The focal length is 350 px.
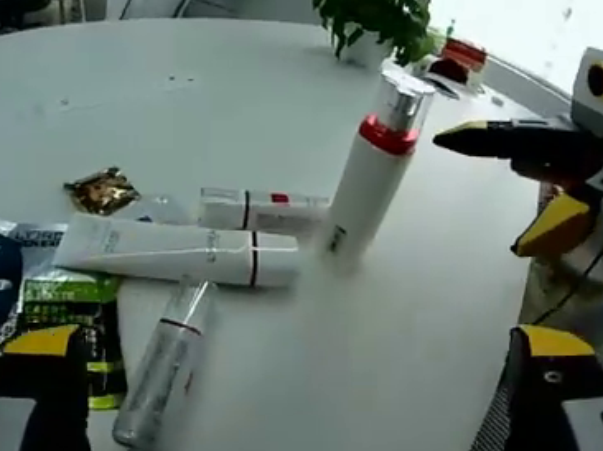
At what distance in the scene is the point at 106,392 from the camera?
0.169m

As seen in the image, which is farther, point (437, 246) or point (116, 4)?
point (116, 4)

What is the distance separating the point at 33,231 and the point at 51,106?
264mm

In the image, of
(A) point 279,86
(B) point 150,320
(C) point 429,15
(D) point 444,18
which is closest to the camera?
(B) point 150,320

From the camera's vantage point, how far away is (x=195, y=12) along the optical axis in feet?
10.348

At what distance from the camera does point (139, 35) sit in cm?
72.4

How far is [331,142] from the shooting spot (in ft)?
1.634

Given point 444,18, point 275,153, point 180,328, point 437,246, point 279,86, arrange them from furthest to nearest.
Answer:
point 444,18 → point 279,86 → point 275,153 → point 437,246 → point 180,328

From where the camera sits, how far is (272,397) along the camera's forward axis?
204 millimetres

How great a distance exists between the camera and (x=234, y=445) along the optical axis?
0.567ft

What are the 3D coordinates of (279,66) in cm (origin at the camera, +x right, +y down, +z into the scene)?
(-5.1, -36.2, 73.8)

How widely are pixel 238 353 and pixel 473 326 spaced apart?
21.0 centimetres

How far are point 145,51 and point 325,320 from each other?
0.676 meters

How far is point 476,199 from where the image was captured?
0.478 m

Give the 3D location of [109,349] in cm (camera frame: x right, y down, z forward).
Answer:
(-12.1, 8.4, 19.0)

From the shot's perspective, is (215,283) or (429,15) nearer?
(215,283)

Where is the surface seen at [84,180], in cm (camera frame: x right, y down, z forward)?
(-21.6, -3.8, 29.8)

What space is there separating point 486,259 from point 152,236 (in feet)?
1.160

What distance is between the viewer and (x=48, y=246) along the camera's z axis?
22.5 centimetres

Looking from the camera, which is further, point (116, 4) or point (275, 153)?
point (116, 4)

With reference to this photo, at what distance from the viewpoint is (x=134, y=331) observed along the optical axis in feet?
0.680

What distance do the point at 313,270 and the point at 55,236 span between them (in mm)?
222

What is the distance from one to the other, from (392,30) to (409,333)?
85.5cm
